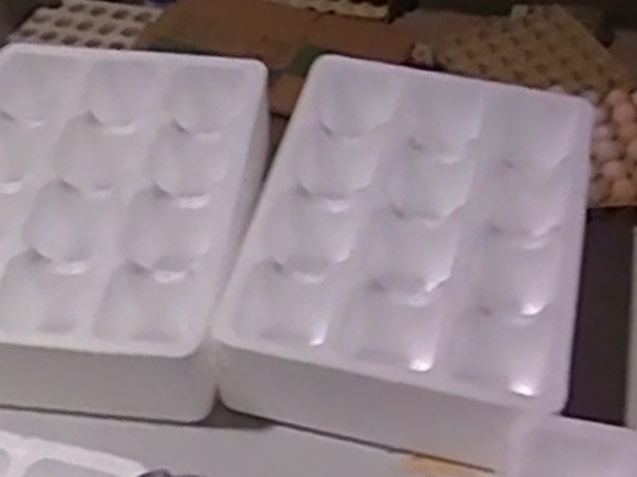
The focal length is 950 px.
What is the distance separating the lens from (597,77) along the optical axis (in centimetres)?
187.7

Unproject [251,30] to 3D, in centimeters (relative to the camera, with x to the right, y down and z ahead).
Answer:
(-12.7, -39.0, 178.2)

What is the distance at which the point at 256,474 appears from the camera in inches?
20.93

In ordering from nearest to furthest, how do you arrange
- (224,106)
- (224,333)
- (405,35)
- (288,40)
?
(224,333) → (224,106) → (288,40) → (405,35)

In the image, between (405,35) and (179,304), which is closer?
(179,304)

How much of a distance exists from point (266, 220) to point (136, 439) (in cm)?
14.4

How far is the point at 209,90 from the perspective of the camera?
25.72 inches

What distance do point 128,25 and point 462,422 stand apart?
62.88 inches

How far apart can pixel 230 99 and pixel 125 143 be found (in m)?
0.08

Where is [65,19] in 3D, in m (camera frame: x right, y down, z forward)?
(-0.529, -0.457, 1.981)

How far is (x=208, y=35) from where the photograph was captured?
5.943ft

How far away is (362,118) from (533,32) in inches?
57.59

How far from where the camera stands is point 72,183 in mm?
610

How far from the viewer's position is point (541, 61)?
187.7 centimetres

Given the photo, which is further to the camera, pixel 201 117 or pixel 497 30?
pixel 497 30

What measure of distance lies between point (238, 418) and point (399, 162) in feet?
0.62

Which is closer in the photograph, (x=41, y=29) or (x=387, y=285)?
(x=387, y=285)

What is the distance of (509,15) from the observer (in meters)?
2.11

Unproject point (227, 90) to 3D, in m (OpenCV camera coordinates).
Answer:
(-0.062, -0.102, 0.650)

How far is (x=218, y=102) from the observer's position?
0.66 metres

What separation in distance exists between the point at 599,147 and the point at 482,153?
1.00 meters

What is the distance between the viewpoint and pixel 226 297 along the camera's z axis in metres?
0.51

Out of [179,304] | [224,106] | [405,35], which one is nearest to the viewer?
[179,304]
